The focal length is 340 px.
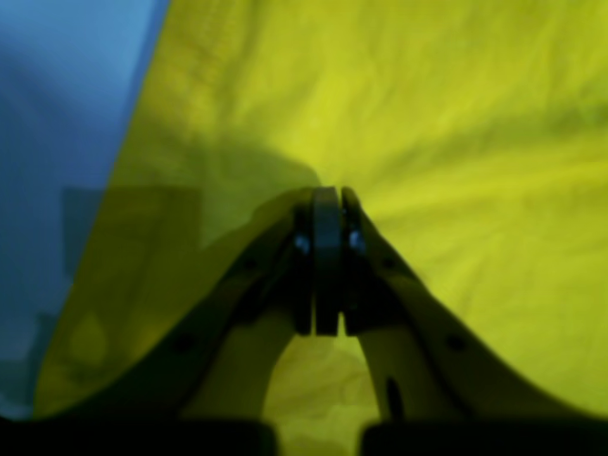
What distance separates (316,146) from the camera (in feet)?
0.411

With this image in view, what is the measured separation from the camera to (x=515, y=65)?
117 mm

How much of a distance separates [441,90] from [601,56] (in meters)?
0.058

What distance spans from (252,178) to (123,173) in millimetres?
46

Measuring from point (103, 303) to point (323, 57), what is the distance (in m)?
0.124

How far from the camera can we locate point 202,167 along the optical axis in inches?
5.03

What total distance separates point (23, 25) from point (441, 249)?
168 mm

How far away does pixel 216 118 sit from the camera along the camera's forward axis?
0.404 ft

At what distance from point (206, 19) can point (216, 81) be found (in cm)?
1.9

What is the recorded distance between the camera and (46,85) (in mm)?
122

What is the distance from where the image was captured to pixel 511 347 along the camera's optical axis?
14.2cm

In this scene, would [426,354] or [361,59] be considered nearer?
[426,354]

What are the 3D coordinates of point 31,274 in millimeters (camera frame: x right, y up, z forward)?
(-104, -18, 136)

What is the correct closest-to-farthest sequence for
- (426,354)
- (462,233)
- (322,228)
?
(426,354)
(322,228)
(462,233)

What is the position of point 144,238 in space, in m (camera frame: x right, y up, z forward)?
(-0.060, -0.004, 0.133)

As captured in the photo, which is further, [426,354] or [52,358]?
[52,358]

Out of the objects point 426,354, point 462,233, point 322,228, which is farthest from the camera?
point 462,233

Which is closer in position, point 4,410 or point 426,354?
point 426,354

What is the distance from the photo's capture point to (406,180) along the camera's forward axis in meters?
0.128

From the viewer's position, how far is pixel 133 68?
0.119m

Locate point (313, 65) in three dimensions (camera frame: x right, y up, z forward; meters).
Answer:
(0.003, 0.056, 0.119)

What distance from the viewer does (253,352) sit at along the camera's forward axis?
0.081m
